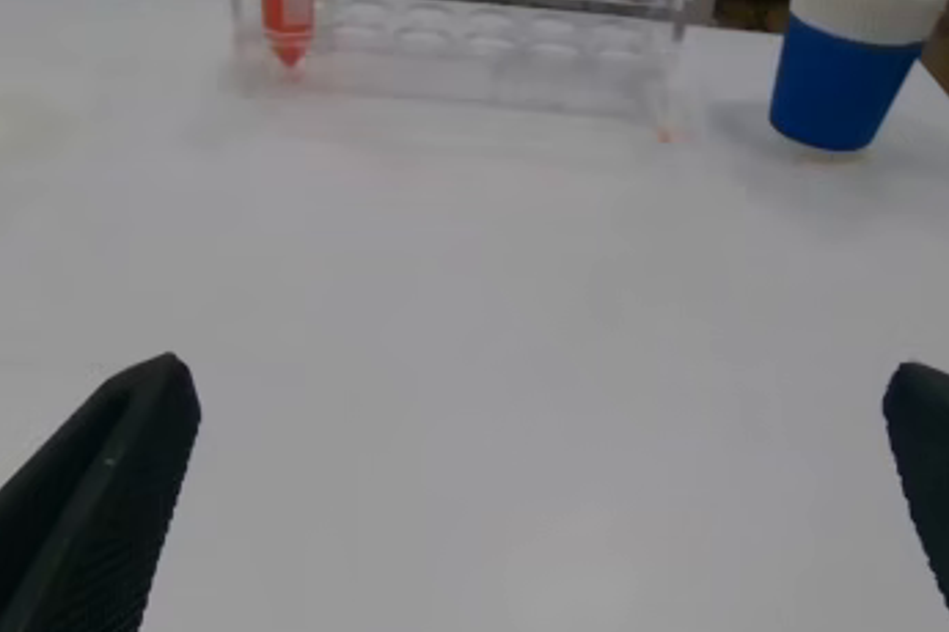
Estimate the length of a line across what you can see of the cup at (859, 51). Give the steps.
Actual size ≈ 6.4 cm
Opposite edges: (786, 34), (912, 65)
Size in the image = sqrt((912 - 786)^2 + (65 - 34)^2) = 130 px
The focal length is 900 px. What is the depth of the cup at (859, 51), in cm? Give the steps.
Distance from the camera = focal length * actual size / size in the image = 900 * 6.4 / 130 = 44.3 cm
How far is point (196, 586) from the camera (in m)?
0.261
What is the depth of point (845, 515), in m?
0.303
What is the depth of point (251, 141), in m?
0.457
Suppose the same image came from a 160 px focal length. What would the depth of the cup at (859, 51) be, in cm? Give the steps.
Distance from the camera = focal length * actual size / size in the image = 160 * 6.4 / 130 = 7.9 cm
